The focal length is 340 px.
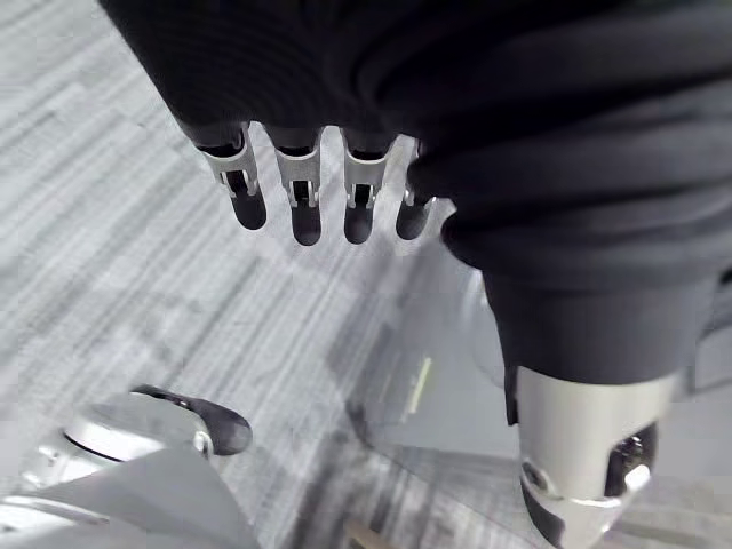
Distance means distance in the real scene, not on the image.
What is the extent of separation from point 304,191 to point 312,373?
562 millimetres

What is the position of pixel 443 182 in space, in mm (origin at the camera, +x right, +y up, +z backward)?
(12, 19, -64)

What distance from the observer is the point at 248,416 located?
0.603m

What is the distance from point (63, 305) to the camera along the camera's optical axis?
549 mm

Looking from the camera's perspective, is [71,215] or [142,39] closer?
[142,39]

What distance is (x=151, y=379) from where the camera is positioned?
1.845 ft

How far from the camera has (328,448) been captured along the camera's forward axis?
2.101 feet

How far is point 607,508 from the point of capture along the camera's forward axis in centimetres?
8.2

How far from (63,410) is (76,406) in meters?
0.014

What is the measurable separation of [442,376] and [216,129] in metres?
0.493

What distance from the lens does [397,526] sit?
0.652 metres

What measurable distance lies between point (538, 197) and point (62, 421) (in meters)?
0.666

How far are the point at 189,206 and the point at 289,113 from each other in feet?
2.272

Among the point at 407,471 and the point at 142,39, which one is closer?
the point at 142,39

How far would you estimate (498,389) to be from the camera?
0.410 m

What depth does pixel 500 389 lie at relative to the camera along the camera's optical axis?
0.406 meters

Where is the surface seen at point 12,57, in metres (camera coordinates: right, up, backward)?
(-0.616, 0.389, -0.575)

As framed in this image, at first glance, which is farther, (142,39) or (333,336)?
(333,336)

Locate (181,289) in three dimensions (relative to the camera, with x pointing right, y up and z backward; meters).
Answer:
(-0.345, -0.005, -0.621)

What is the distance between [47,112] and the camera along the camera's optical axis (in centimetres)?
62.1

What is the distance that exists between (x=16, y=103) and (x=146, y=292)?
0.412 m
